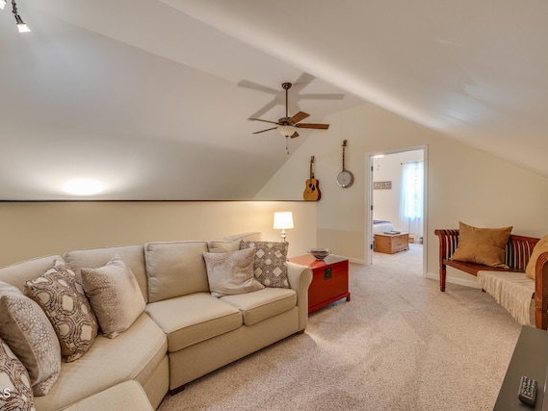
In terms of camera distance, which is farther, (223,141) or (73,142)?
(223,141)

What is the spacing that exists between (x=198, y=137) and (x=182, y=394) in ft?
10.8

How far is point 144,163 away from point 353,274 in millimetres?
3673

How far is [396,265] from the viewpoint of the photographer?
15.5 ft

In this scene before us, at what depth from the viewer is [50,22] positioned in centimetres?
209

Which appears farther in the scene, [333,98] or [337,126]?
[337,126]

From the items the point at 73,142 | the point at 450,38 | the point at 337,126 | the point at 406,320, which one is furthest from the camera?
the point at 337,126

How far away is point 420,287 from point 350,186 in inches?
81.4

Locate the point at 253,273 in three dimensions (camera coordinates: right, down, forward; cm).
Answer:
(-18, 61, 234)

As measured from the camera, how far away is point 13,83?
7.83 ft

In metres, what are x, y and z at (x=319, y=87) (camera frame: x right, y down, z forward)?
(0.64, -1.69, 3.76)

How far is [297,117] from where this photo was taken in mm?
3061

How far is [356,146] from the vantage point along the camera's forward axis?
481cm

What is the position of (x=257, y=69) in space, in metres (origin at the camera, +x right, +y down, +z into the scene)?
(-0.19, -1.59, 3.07)

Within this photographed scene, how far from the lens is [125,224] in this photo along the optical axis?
2.84 meters

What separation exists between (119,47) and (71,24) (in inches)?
15.1

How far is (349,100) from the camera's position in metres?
4.44

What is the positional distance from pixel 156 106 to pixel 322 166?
327cm

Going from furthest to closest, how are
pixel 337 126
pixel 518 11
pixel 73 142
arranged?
pixel 337 126 → pixel 73 142 → pixel 518 11

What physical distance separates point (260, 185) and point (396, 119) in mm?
3139

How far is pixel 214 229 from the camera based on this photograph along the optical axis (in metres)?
3.56

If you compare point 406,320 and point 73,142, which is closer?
point 406,320

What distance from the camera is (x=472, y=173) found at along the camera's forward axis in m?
3.60
